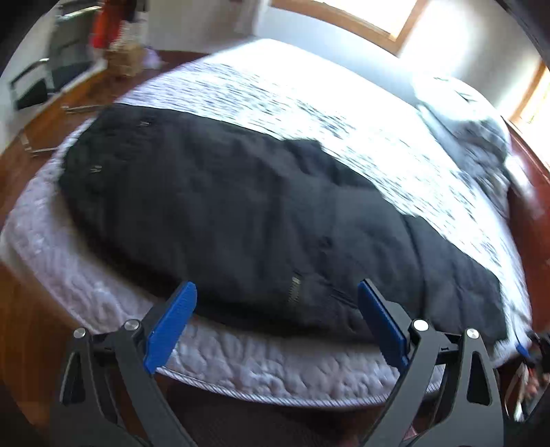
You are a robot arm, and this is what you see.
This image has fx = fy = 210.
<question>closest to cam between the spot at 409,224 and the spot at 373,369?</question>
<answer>spot at 373,369</answer>
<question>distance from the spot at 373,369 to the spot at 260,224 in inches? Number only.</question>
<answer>6.1</answer>
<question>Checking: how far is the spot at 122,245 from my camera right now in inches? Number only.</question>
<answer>5.2</answer>
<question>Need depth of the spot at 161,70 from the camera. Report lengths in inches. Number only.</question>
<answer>51.6</answer>
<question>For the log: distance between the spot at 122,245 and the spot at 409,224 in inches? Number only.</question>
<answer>11.3</answer>
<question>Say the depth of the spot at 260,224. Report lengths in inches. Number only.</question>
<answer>6.1</answer>
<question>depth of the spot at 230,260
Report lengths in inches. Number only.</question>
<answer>5.4</answer>
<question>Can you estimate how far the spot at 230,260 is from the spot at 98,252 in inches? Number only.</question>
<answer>5.0</answer>
